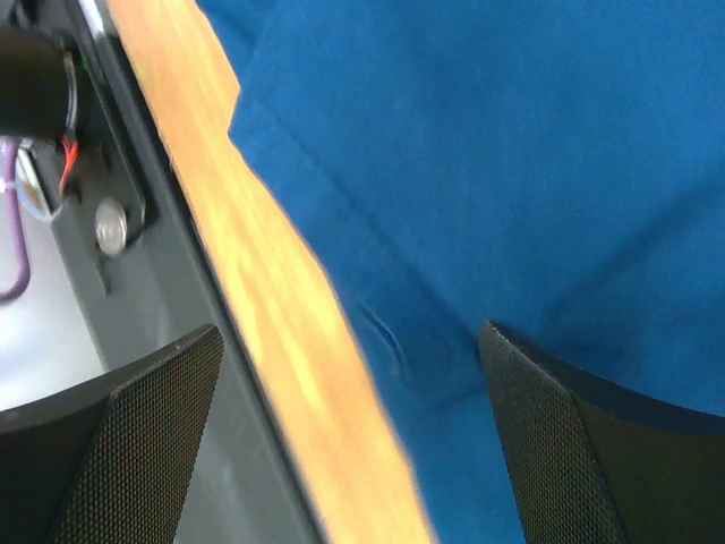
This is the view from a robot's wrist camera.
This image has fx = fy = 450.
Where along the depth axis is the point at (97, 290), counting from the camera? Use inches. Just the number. 11.6
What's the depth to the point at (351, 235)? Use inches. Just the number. 7.0
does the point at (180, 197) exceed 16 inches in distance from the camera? no
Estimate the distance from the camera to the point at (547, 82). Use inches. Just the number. 5.2
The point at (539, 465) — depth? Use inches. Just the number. 3.9
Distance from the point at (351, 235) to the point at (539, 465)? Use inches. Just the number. 4.2
